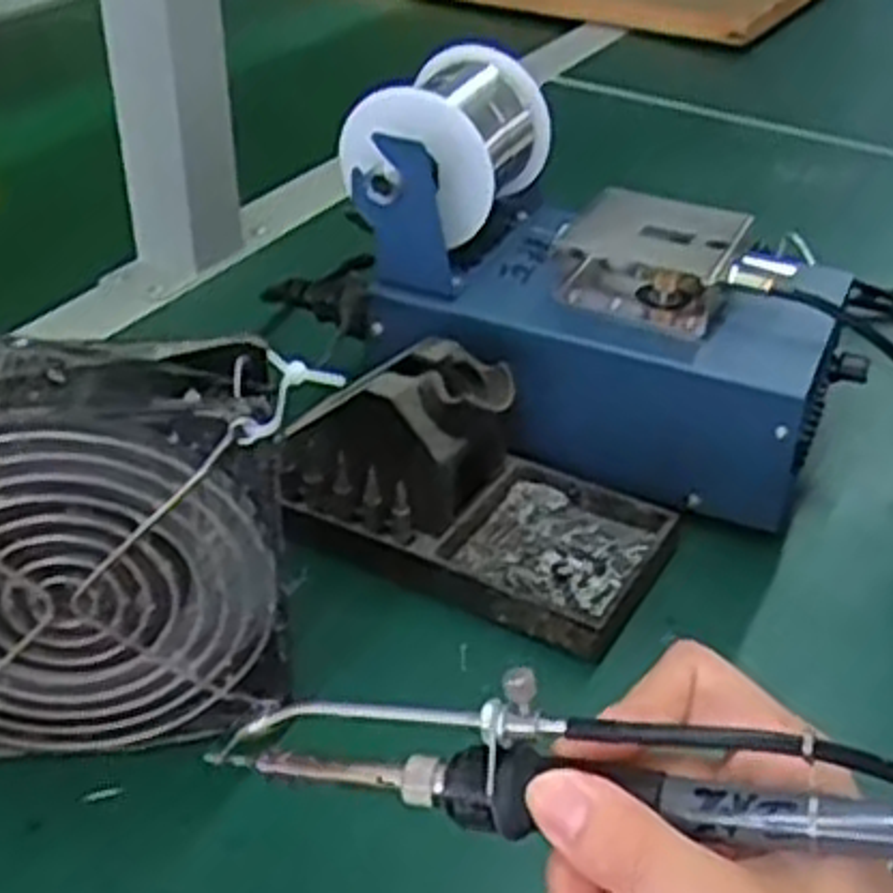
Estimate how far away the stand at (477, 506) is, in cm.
44.5
